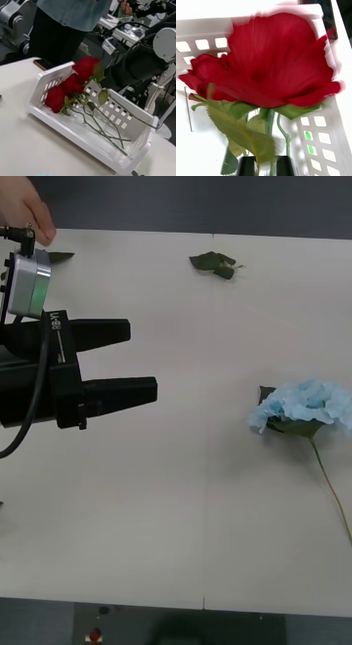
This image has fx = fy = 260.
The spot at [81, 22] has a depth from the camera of 1.56 metres.
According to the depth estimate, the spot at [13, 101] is 0.79 metres from the camera.
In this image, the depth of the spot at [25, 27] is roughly 2.28 metres.
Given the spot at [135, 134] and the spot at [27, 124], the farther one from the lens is the spot at [135, 134].
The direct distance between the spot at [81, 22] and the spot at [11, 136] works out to 1.05 metres.
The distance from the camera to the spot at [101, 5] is 1.58 metres.
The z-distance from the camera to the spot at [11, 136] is 0.65 metres.
